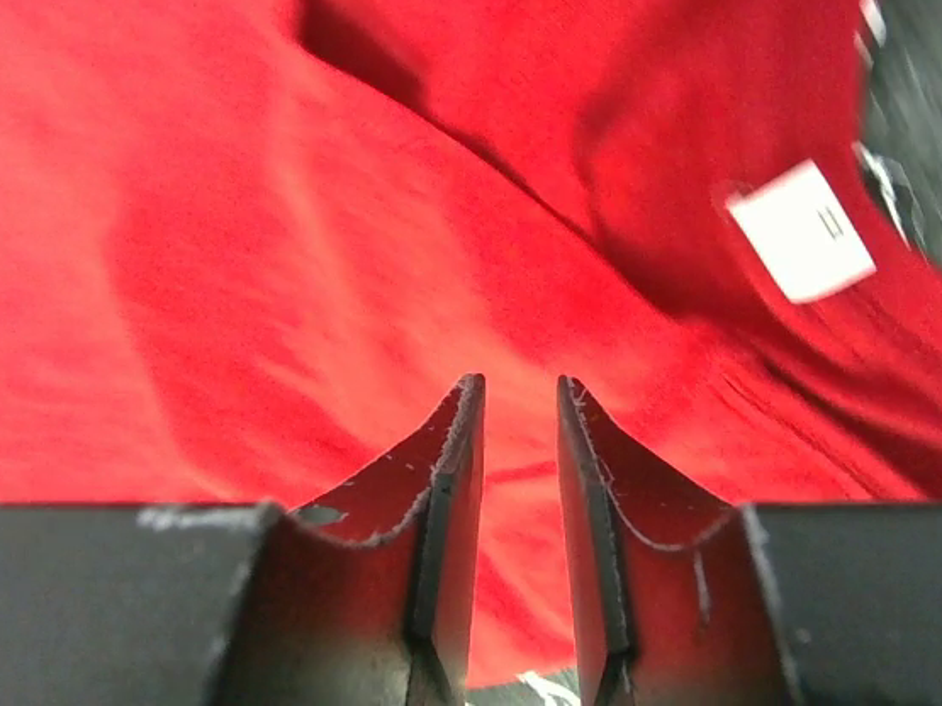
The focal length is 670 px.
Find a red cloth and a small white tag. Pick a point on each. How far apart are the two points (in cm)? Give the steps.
Red cloth: pixel (328, 153), depth ≈ 19.0 cm
Small white tag: pixel (793, 221), depth ≈ 15.3 cm
Difference in the image plane ≈ 12.1 cm
Depth difference = 19.0 - 15.3 = 3.7 cm
Straight-line distance = √(difference in the image plane² + depth difference²) = √(12.1² + 3.7²) = 12.7 cm
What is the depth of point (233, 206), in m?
0.211
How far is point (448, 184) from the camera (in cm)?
18.0
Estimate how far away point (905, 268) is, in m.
0.152
